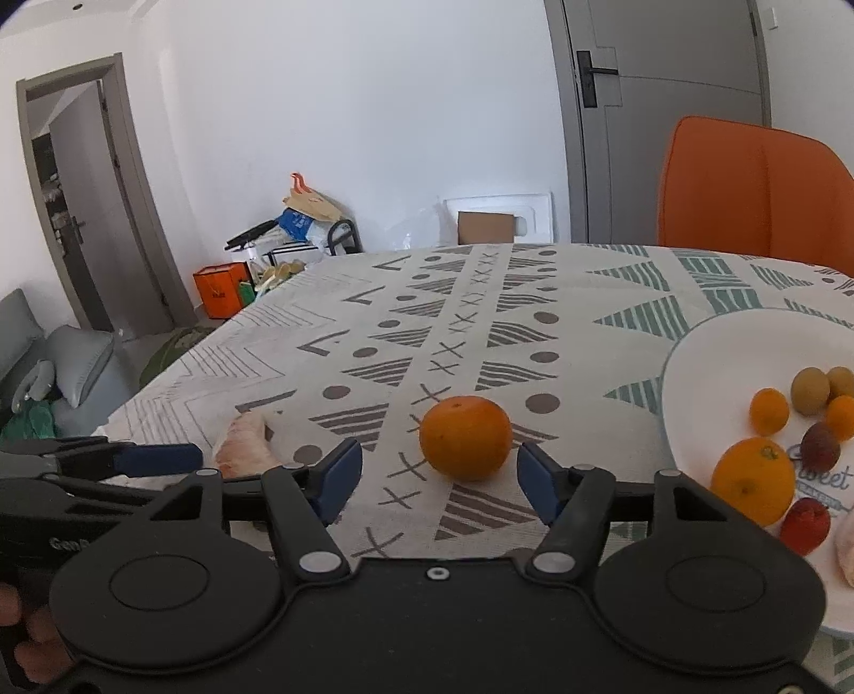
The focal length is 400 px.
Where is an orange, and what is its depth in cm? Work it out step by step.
Position in the image: (465, 438)
Endpoints: (457, 480), (473, 395)
Size in the image = sqrt((473 - 457)^2 + (480 - 395)^2) = 86 px
Physical size: about 3.9 cm
Distance from the camera = focal length * physical size / size in the image = 400 * 3.9 / 86 = 18.1 cm
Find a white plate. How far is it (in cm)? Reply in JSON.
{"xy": [710, 374], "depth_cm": 16.8}
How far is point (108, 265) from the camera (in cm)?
211.1
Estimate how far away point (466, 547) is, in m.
0.150
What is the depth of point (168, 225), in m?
1.983
